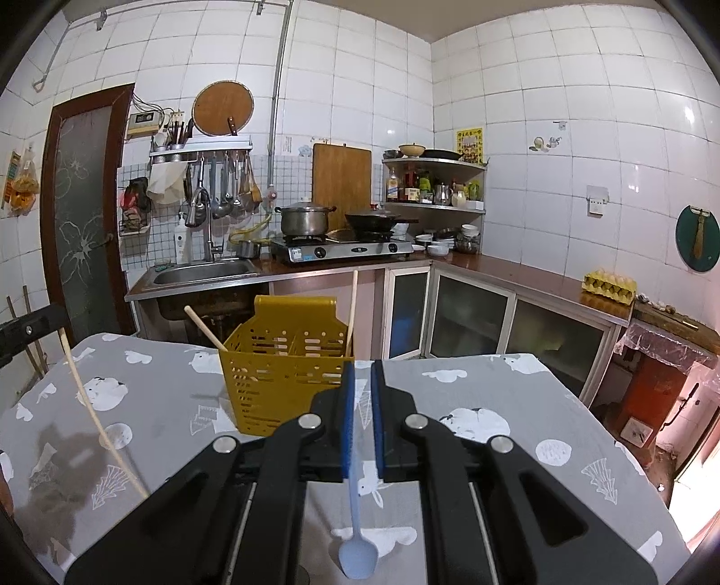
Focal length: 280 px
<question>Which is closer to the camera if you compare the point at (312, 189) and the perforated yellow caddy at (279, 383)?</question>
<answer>perforated yellow caddy at (279, 383)</answer>
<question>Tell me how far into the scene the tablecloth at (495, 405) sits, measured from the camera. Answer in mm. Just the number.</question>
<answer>373</answer>
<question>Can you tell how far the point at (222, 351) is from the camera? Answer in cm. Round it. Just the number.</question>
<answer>27</answer>
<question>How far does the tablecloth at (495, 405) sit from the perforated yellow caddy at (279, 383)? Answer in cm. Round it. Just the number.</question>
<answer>32</answer>
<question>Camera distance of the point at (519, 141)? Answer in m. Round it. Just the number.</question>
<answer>1.40</answer>
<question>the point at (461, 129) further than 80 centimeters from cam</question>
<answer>yep</answer>
